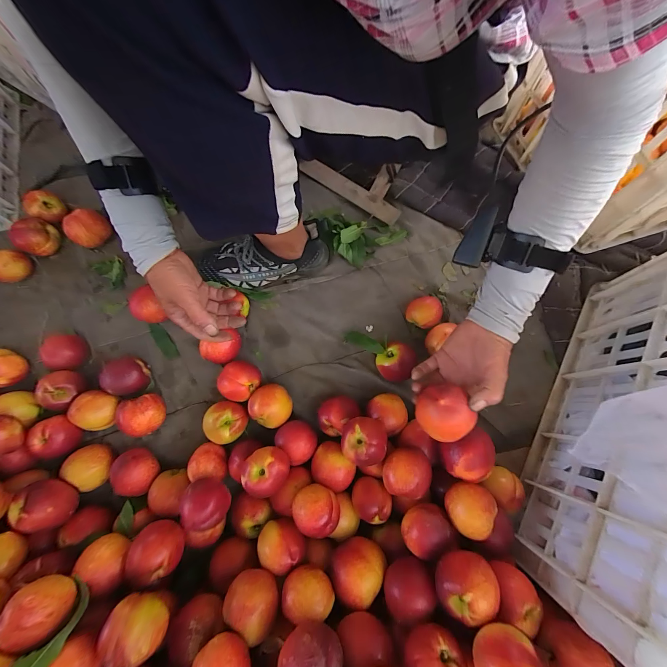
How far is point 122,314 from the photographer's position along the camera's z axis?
1.764ft

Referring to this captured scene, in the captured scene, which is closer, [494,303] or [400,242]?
[494,303]

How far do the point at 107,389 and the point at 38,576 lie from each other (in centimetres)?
22.2

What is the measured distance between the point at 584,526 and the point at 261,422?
425 millimetres

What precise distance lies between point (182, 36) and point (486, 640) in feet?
1.71

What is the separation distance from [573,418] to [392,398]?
0.882 ft

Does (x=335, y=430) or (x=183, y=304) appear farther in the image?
(x=335, y=430)

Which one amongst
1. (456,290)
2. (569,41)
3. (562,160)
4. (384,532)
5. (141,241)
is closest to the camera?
(569,41)

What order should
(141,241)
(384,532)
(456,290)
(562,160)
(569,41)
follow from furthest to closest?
(456,290), (384,532), (141,241), (562,160), (569,41)

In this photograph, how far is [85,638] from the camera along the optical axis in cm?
29.9

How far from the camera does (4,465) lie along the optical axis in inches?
16.10

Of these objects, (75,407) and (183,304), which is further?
(75,407)

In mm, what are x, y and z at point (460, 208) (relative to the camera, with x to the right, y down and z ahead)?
(244, -240, 579)

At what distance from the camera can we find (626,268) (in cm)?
51.6

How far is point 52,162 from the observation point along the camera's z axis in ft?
1.92

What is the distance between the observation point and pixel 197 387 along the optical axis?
1.651 feet

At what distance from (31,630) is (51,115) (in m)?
0.87

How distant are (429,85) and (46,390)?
0.60 meters

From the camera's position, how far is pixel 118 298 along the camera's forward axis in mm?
539

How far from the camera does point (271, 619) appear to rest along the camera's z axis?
33.9 cm

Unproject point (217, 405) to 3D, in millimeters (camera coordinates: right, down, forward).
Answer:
(-177, 110, 459)

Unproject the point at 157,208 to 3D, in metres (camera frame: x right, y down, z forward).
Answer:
(-0.201, -0.143, 0.343)

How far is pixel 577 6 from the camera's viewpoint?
0.423ft
